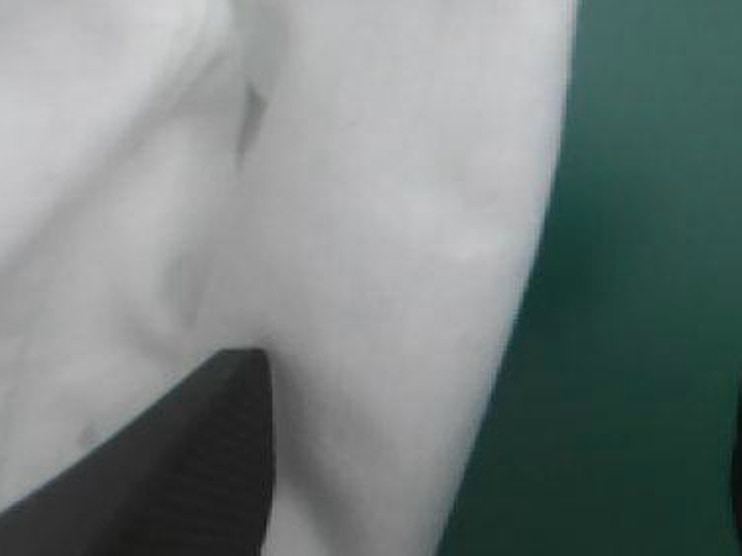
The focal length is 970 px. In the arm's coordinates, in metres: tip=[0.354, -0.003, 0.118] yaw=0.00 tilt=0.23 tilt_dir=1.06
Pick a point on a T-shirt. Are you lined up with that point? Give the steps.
T-shirt: at (379, 233)
Going straight down, the gripper lands at: (498, 399)
Error right in the picture ≈ -0.016 m
Error up in the picture ≈ 0.021 m
Picture right, in the arm's axes = (cos(yaw), sin(yaw)) = (cos(0.00), sin(0.00)) = (1.000, 0.000)
Picture up, in the arm's axes = (-sin(yaw), cos(yaw)) = (0.000, 1.000)
Move = error right × picture right + error up × picture up = -0.016 × (1.000, 0.000) + 0.021 × (0.000, 1.000) = (-0.016, 0.021) m
Goal = tip + move = (0.354, -0.003) + (-0.016, 0.021) = (0.338, 0.018) m
Length of the move = √((-0.016)² + 0.021²) = 0.026 m
Lined up (within 0.02 m)? 0.026 ≥ 0.02, so no
